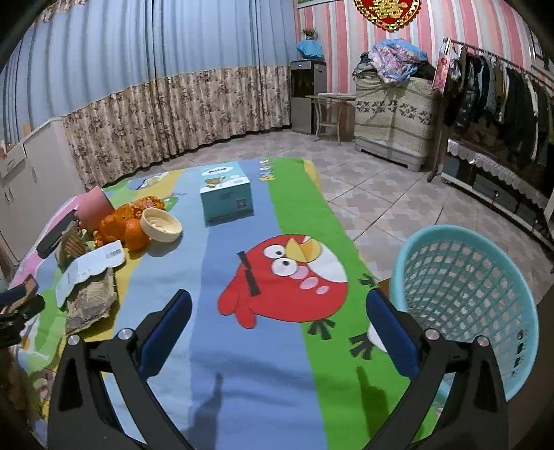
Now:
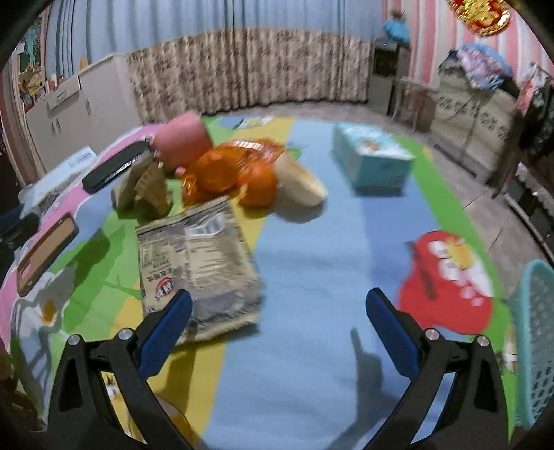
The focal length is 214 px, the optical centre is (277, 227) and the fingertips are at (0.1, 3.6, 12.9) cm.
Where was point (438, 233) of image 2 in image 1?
[276, 238]
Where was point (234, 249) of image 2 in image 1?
[108, 280]
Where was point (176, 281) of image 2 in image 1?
[80, 300]
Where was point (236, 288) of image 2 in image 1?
[104, 302]
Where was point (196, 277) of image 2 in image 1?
[88, 297]
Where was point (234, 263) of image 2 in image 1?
[106, 288]
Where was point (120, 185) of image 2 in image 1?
[59, 248]
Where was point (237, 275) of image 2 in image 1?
[106, 294]
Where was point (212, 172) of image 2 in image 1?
[108, 231]
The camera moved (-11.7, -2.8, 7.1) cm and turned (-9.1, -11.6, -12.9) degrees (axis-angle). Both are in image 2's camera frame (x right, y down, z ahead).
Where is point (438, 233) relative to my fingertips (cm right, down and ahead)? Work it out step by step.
Match in image 1: (276, 238)
Lens distortion: too large to triangulate
Depth by eye ≈ 18.1 cm
Right of the camera ≈ 17.1 cm
Down from the camera ≈ 0.7 cm
Offset = (right, down, depth) − fingertips = (17.1, 0.7, 18.1) − (0.1, 3.6, 12.9) = (17.0, -2.9, 5.2) cm
Would the fingertips close on that exact spot? no
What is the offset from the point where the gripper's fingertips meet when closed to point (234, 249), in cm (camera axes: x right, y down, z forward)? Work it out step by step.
Match in image 1: (108, 280)
Lens distortion: too large to triangulate
Depth by eye ≈ 15.9 cm
Right of the camera = (x − centre x) × depth / focal length = (234 − 277) × 15.9 / 214 = -3.2 cm
Down from the camera = (y − centre y) × depth / focal length = (249 − 227) × 15.9 / 214 = 1.6 cm
Offset = (right, down, depth) − fingertips = (-3.2, 1.6, 15.9) − (0.1, 3.6, 12.9) = (-3.3, -2.0, 3.0) cm
Would the fingertips close on that exact spot? no
